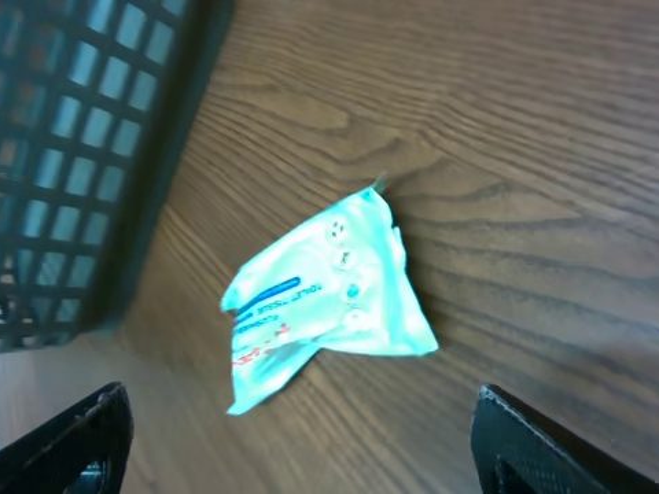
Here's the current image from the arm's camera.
Input: Forward distance along the gripper's pointing direction, fingertips to the packet?
(A) 6.4 cm (B) 10.7 cm
Output: (B)
Input: Side of the packet with respect to the end effector: left or right?
(A) right (B) left
Output: (A)
